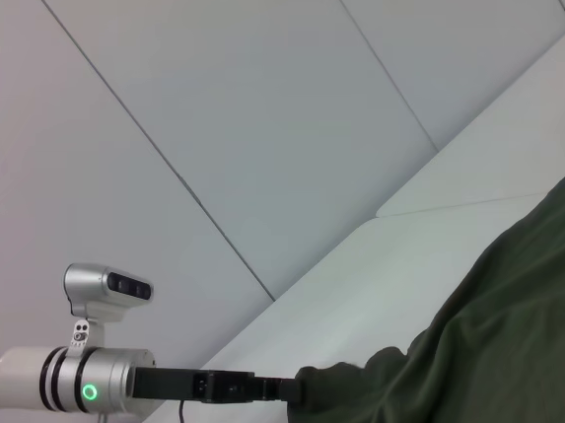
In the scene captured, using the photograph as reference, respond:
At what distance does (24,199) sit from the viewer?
2.586ft

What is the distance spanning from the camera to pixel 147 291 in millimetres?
543

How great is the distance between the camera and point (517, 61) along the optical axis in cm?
107.7

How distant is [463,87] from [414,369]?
71.2 centimetres

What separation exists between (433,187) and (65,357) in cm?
56.3

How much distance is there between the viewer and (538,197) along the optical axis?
60.4 centimetres

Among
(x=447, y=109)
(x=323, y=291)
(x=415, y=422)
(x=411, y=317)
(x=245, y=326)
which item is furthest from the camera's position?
(x=447, y=109)

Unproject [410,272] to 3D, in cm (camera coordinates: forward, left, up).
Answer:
(65.0, -14.0, -6.7)

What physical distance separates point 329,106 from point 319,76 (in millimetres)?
50

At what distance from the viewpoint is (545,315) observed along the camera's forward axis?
41.3 cm

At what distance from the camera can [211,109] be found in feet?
2.89

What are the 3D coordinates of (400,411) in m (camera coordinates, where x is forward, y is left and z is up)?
(0.407, -0.081, -0.137)

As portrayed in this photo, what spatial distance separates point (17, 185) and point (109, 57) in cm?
21.2

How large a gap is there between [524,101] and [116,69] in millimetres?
610

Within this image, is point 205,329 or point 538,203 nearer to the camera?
point 538,203

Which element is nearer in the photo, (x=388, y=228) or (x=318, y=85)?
(x=388, y=228)

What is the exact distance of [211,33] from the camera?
2.893 ft

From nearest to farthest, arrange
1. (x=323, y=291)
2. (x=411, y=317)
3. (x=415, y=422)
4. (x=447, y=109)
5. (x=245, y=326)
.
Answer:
(x=415, y=422)
(x=411, y=317)
(x=323, y=291)
(x=245, y=326)
(x=447, y=109)

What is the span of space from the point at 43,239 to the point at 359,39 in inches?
22.17

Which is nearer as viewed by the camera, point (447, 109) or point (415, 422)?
point (415, 422)

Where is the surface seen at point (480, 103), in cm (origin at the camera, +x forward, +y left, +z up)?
(105.0, -34.7, 19.0)

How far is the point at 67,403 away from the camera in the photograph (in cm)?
46.0

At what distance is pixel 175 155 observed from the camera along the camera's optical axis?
2.826ft
